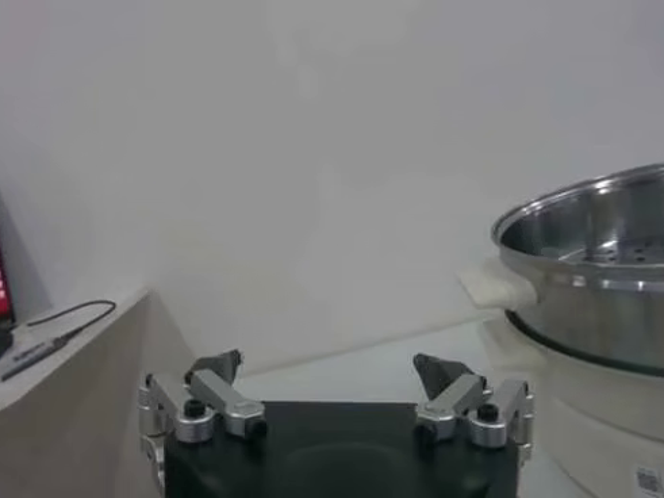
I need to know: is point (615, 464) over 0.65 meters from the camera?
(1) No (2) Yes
(1)
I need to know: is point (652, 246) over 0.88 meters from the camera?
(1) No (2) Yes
(1)
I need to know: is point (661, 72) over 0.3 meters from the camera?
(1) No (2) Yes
(2)
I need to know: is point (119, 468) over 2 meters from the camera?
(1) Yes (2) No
(2)
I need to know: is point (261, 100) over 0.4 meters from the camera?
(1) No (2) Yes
(2)
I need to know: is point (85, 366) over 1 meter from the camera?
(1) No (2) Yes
(1)
